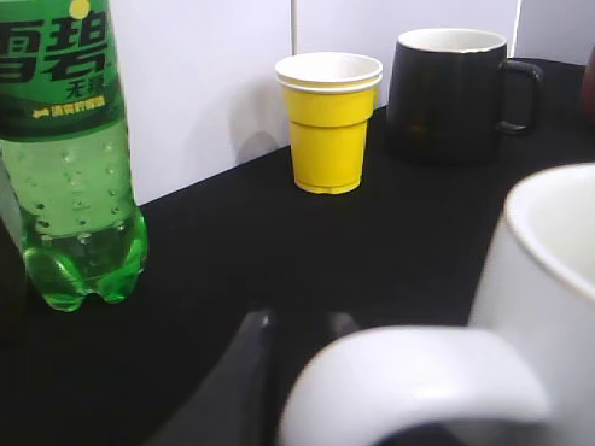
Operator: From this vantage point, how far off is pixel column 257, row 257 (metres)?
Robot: Maybe 0.339 metres.
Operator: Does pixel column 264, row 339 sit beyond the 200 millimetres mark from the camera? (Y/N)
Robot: N.
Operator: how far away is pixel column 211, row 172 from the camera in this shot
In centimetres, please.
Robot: Somewhere near 43.6 centimetres.
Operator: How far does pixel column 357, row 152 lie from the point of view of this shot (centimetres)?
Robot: Estimated at 40.5 centimetres.
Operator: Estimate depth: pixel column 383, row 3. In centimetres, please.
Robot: Pixel column 383, row 3 sits about 52.8 centimetres away.
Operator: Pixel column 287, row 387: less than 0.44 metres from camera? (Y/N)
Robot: Y.
